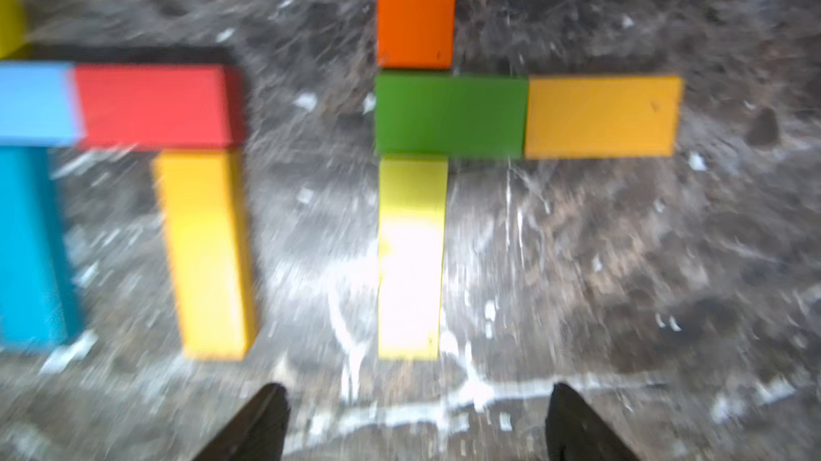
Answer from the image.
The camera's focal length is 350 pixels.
Q1. From the wrist camera view, is the green block near (x=444, y=115) on the gripper's left side?
A1. no

Q2. Determine how far the end effector tips are from the short yellow block near (x=413, y=178). Answer in inches.
A2. 3.1 inches

Q3. Along the gripper's pointing direction, would the green block near (x=444, y=115) lie beyond a 6.3 inches advance?
A3. no

